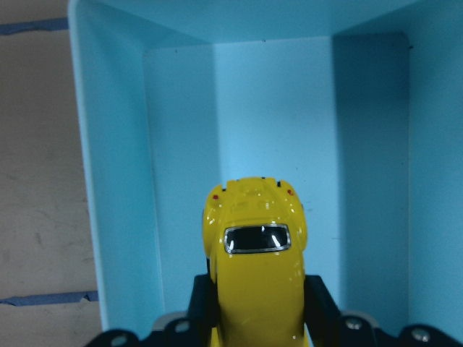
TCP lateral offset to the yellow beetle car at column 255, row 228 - 0.003 meters to the left
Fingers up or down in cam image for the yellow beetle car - up
